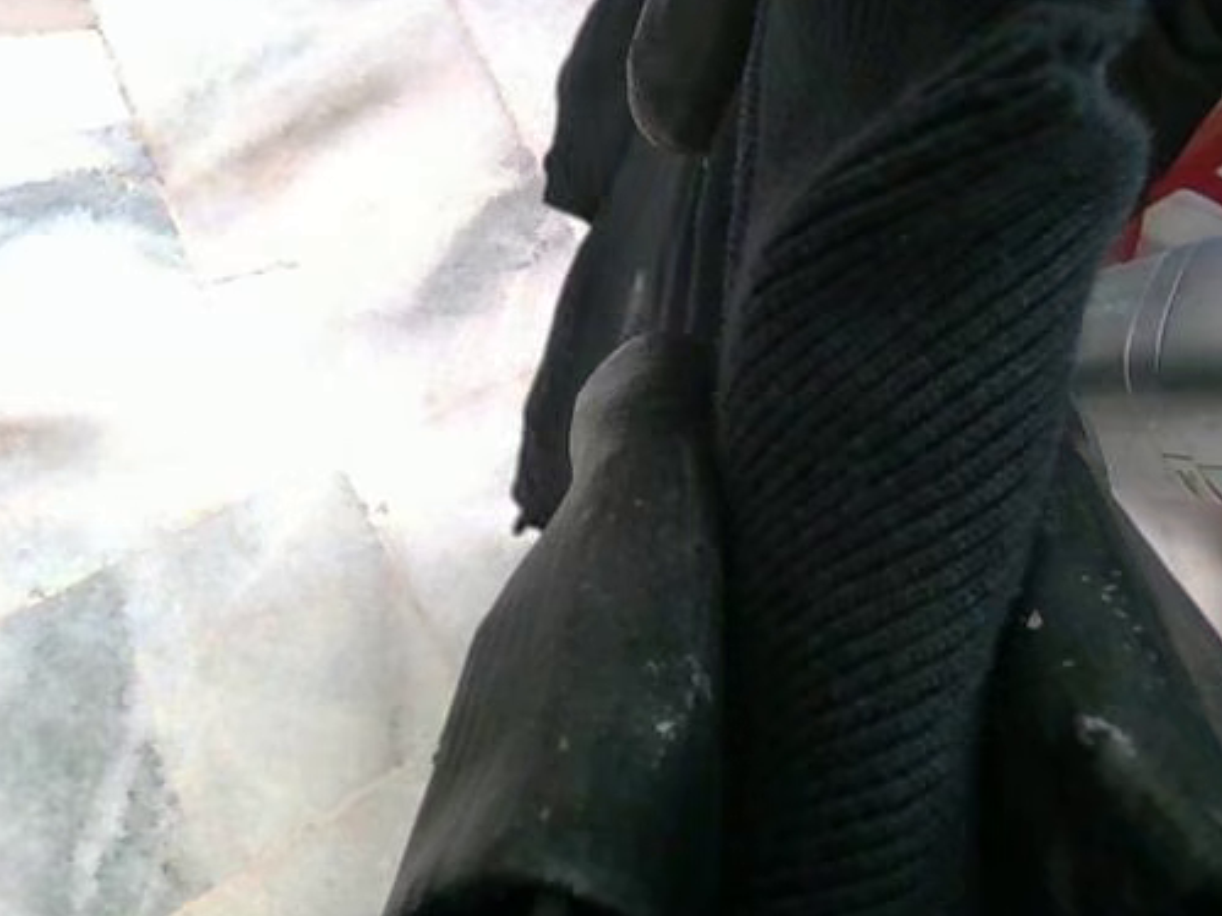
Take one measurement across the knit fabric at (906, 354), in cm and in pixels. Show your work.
Real size ≈ 2.1 cm
Edges: (724, 342), (1068, 365)
Size in the image = √((1068 - 724)² + (365 - 342)²) = 345 px
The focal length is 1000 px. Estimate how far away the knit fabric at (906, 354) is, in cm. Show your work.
Depth = focal length · real size / size in the image = 1000 · 2.1 / 345 = 6.1 cm
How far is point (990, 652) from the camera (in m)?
0.06
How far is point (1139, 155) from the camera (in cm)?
5.8
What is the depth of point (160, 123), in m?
0.88
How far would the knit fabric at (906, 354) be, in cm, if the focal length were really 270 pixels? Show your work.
Depth = focal length · real size / size in the image = 270 · 2.1 / 345 = 1.6 cm
